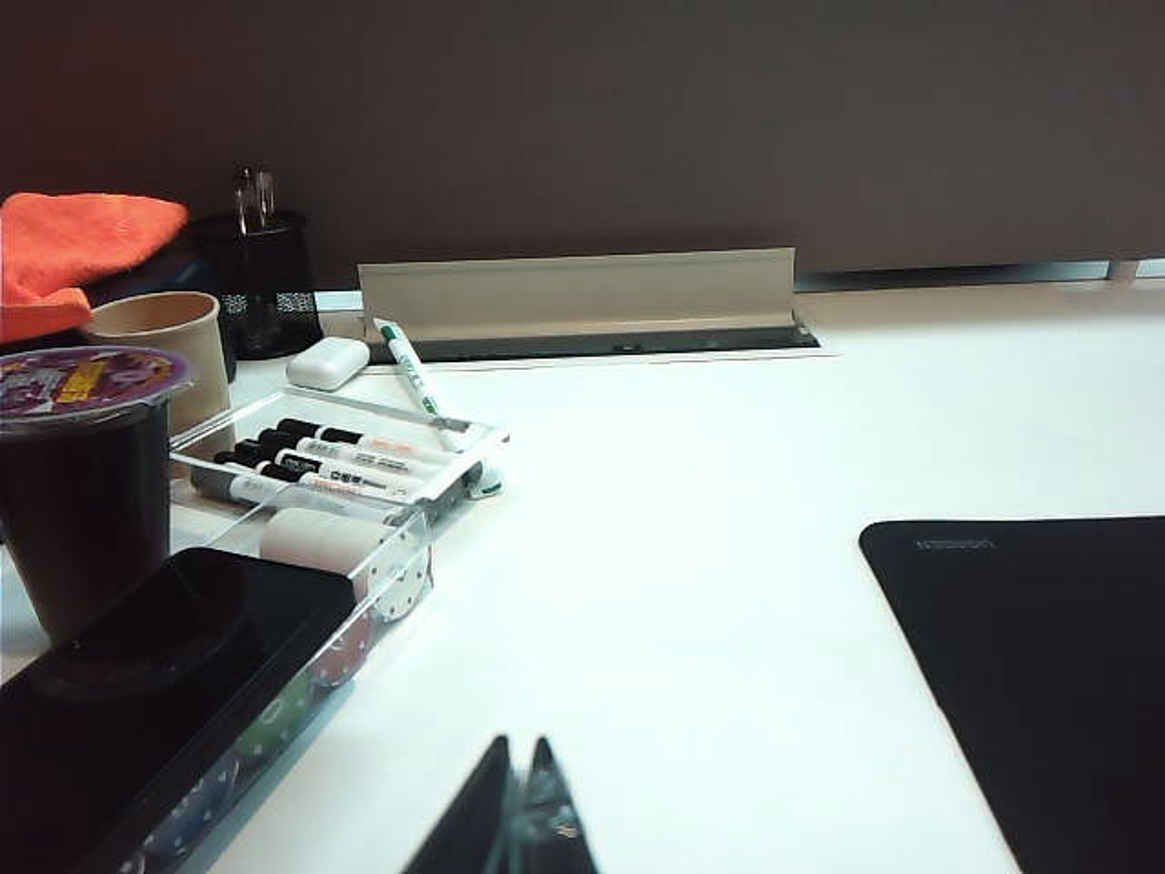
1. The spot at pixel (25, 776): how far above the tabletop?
56 mm
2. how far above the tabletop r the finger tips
156 mm
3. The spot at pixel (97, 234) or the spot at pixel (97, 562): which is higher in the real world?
The spot at pixel (97, 234)
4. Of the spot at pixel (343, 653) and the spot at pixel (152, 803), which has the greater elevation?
The spot at pixel (152, 803)
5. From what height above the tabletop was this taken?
233 mm
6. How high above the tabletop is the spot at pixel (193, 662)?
56 mm
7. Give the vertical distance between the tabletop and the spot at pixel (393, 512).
41 mm
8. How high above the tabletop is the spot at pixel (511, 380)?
0 mm
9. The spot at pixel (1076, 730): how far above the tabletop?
0 mm
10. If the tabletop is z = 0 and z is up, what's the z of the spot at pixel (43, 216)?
122 mm
